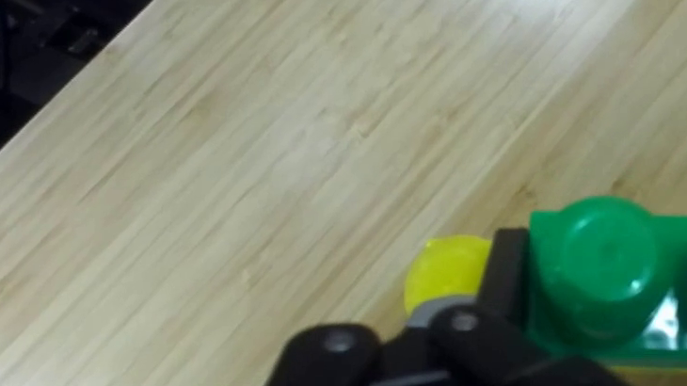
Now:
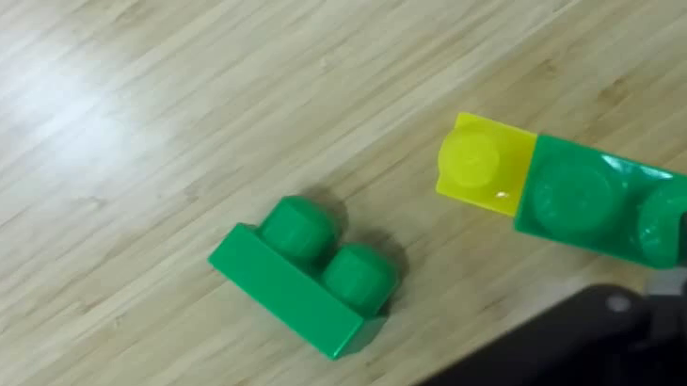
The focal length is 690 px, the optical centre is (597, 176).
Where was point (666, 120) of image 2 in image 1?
out of view
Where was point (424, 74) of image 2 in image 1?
[376, 250]
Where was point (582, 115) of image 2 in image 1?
hidden
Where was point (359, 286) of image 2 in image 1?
out of view
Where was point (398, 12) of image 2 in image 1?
[329, 187]
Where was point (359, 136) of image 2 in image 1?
hidden
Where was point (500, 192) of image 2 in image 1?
hidden
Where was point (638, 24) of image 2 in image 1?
[620, 112]
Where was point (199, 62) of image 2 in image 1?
[90, 324]
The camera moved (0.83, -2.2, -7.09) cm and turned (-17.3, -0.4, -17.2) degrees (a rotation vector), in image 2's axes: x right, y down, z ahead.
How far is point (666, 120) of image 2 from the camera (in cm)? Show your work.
Same point in image 1: out of view, so can't triangulate
Depth ≈ 28.4 cm
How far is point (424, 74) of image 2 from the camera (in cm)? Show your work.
Same point in image 1: (376, 250)
Lens distortion: small
With the camera's turn undone = (376, 250) rotated by (17.3, 0.4, 17.2) degrees = (395, -28)
Shift in y = -28 - 74 = -102 px
Pixels from centre = -28 - 176 = -204 px
Depth = (focal length × move down - pixels from centre × move ahead) / shift = (690 × (-2.2) - (-204) × (-7.09)) / (-102) = (-1518 - 1446.36) / (-102) = -2964.36 / (-102) = 29.1 cm
